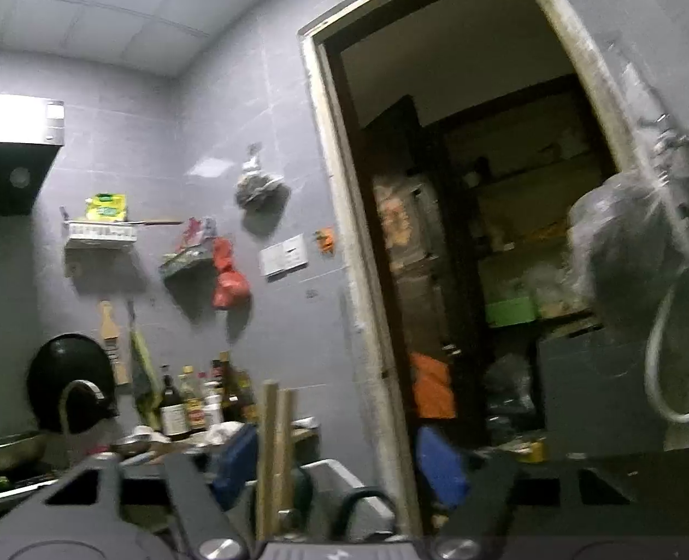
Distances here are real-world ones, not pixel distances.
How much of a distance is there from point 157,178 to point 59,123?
674mm

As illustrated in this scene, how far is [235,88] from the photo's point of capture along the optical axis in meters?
1.371

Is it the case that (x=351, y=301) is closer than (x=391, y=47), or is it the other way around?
(x=351, y=301)

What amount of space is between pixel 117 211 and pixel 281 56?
798 millimetres

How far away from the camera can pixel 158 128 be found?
154.3 cm

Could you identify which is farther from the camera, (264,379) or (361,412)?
(264,379)

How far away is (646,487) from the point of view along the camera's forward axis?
34.6 cm

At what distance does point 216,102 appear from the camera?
1433 mm

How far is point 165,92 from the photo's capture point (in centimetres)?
161.1

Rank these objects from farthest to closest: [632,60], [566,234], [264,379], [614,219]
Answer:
[566,234]
[264,379]
[632,60]
[614,219]

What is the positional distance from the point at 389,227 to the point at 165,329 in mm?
1107

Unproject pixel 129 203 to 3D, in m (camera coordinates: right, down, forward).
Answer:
(-0.812, -0.315, 1.372)

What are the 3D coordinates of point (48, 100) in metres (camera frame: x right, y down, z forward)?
(-0.805, -0.536, 0.819)

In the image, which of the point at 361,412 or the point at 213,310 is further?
the point at 213,310

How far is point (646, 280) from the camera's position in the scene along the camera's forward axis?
531 mm

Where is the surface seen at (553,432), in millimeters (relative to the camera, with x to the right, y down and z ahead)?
(647, 446, 1056)

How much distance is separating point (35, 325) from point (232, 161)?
86.6 cm

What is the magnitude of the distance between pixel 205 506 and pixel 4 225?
56.30 inches

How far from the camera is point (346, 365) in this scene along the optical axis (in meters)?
1.071

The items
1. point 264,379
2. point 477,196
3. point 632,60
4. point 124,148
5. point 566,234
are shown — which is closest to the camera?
point 632,60

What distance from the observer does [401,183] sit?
1862mm

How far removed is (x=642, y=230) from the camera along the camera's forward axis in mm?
516

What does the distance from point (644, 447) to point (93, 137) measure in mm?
2120
